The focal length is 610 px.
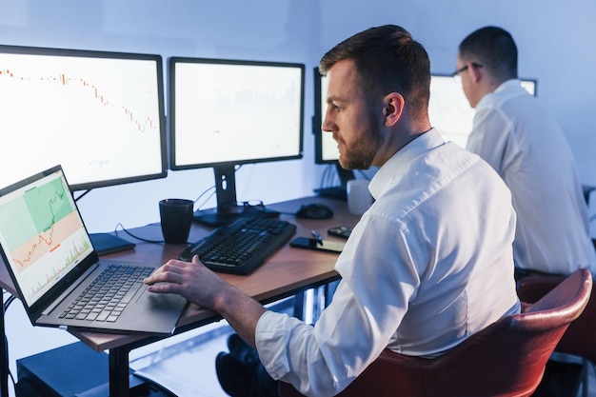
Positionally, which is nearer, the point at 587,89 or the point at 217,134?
the point at 217,134

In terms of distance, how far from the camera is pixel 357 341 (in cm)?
100

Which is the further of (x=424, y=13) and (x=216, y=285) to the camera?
(x=424, y=13)

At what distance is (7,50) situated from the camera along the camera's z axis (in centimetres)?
136

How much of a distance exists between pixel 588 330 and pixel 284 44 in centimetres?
158

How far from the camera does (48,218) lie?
1284 mm

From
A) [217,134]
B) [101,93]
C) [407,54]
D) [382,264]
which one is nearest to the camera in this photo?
[382,264]

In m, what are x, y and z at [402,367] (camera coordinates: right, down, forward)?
(0.19, 0.31, 1.12)

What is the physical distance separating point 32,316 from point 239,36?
1512 millimetres

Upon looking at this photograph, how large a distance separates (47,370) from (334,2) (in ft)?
6.39

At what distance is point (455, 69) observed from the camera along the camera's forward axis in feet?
11.0

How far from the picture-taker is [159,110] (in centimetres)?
173

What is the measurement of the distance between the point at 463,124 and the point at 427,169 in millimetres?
1736

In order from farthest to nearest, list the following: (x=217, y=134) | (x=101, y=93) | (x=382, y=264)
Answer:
(x=217, y=134) → (x=101, y=93) → (x=382, y=264)

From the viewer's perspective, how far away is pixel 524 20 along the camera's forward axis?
3336mm

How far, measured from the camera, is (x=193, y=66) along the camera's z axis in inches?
71.5

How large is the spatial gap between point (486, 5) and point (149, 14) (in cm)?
203

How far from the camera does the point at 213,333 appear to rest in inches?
105

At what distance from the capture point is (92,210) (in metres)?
2.02

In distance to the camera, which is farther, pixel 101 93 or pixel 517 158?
pixel 517 158

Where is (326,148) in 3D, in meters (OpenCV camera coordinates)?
(0.11, -0.19, 2.29)

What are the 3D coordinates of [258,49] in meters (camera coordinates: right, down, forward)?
(-0.16, -0.59, 2.42)

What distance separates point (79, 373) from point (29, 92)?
686 millimetres
